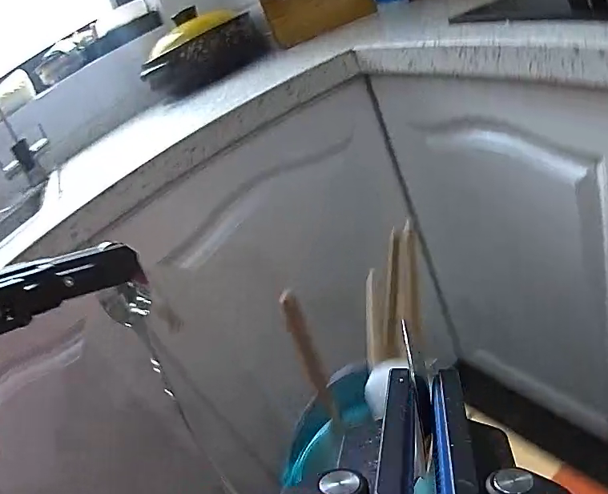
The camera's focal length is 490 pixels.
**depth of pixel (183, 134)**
~618 millimeters.

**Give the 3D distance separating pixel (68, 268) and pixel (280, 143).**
~503 millimeters.

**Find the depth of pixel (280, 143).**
~691 millimeters.

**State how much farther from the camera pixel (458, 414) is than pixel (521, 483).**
~22 millimeters.

